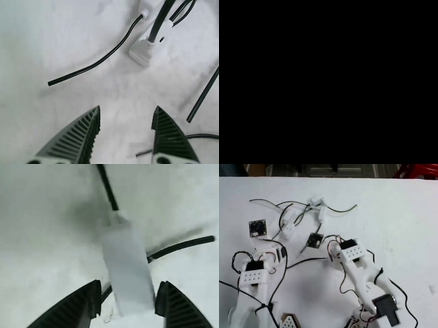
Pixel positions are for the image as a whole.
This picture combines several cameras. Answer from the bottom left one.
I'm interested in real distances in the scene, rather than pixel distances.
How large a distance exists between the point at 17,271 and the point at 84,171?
2.84 inches

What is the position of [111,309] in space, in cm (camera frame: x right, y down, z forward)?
(0.1, 4.4, 16.0)

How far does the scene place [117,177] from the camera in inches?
5.34

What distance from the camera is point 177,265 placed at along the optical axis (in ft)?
0.512

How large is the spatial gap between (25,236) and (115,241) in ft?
0.180

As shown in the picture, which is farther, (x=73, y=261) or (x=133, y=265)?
(x=73, y=261)

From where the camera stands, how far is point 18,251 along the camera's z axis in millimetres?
142

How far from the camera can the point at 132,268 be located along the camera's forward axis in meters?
0.126

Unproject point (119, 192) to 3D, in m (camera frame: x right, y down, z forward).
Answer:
(0.006, -0.031, 0.138)

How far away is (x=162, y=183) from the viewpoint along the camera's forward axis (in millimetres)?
139

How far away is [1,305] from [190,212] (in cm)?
13.4

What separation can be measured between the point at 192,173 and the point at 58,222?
84 mm

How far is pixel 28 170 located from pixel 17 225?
0.031 metres

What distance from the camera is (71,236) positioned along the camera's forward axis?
0.142 meters

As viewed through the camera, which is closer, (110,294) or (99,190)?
(99,190)

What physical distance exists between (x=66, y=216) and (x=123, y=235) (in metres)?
0.038

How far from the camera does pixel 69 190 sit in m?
0.135

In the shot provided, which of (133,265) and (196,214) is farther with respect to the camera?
(196,214)

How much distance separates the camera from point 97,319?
6.36 inches

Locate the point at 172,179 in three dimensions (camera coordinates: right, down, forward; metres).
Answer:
(0.037, -0.039, 0.139)

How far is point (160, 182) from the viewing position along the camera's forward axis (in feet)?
0.457
